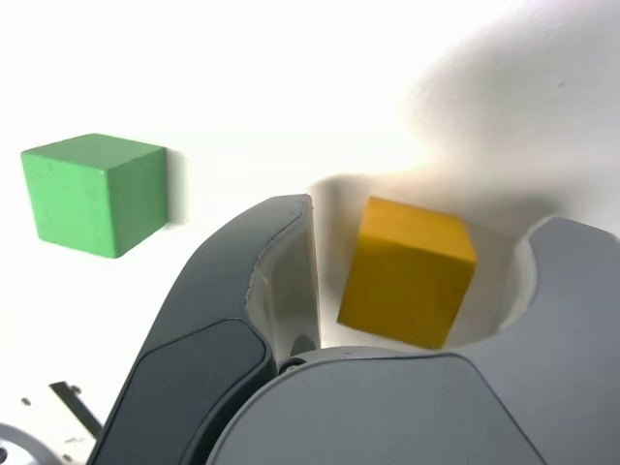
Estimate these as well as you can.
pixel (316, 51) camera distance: 142 millimetres.
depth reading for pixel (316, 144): 158 millimetres.
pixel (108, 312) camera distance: 235 millimetres.
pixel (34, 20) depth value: 163 millimetres.
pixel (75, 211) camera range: 153 millimetres.
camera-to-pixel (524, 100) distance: 133 millimetres.
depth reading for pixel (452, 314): 131 millimetres.
